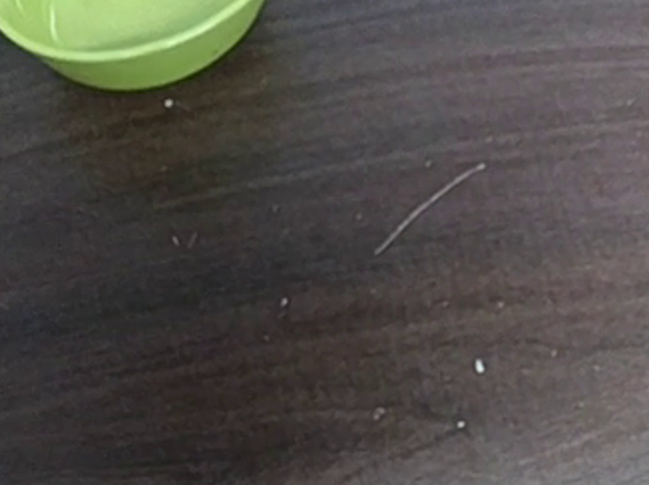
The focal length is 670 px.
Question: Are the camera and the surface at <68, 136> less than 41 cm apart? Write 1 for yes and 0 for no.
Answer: 1

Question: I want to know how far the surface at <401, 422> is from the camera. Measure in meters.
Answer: Depth: 0.22 m.

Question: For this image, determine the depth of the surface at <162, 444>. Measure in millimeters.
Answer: Depth: 213 mm.

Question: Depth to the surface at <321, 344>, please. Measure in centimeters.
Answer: About 23 cm from the camera.

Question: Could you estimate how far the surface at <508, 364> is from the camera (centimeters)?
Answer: Maybe 23 cm.

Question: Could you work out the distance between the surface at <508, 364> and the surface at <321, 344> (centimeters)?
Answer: Best guess: 7 cm.

